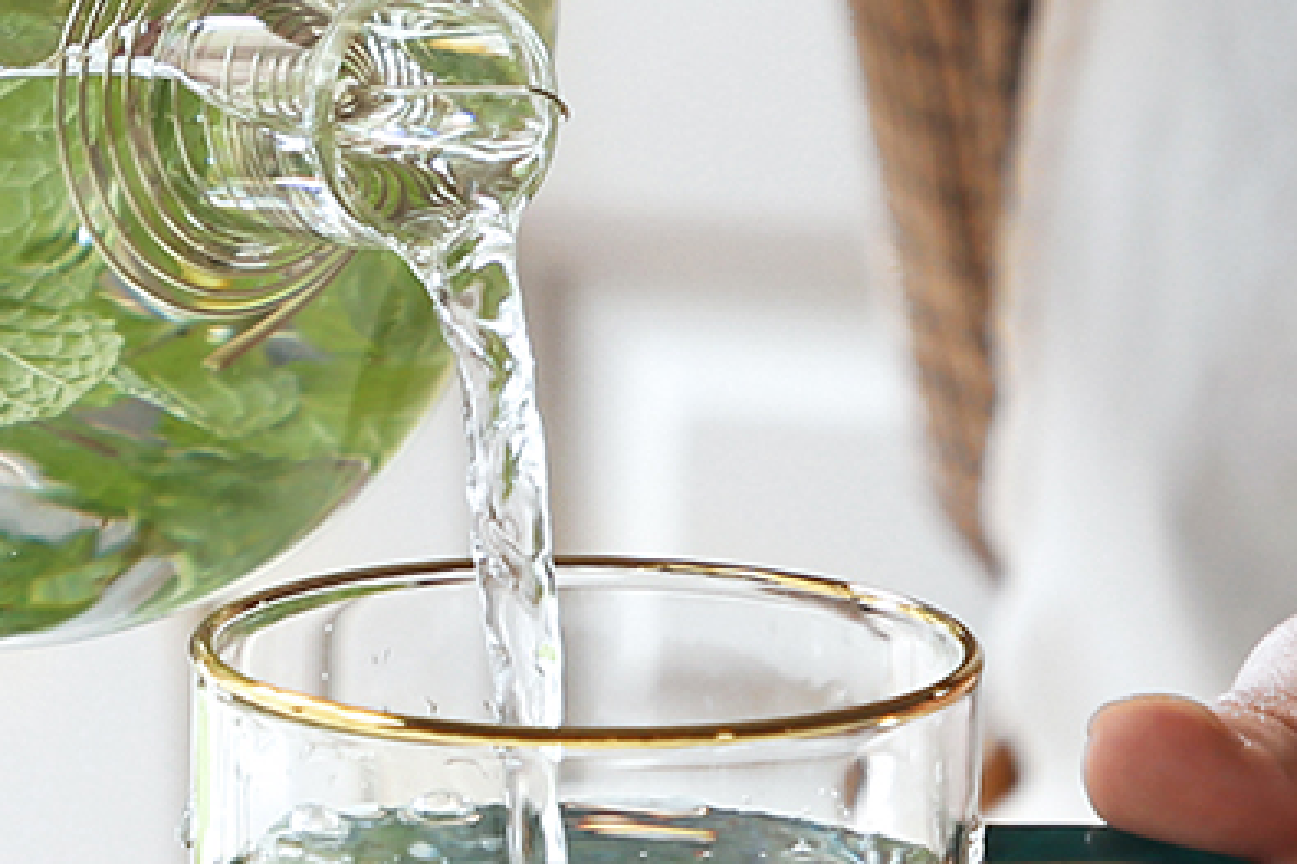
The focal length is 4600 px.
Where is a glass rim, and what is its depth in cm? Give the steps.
Pixel: (579, 734)
Opposite edges: (192, 655), (980, 668)
Span in the image = sqrt((980 - 192)^2 + (668 - 655)^2) = 788 px
Physical span: about 7.7 cm
Depth = focal length * physical span / span in the image = 4600 * 7.7 / 788 = 44.9 cm
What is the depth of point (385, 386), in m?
0.521
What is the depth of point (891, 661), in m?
0.471
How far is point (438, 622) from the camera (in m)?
0.486
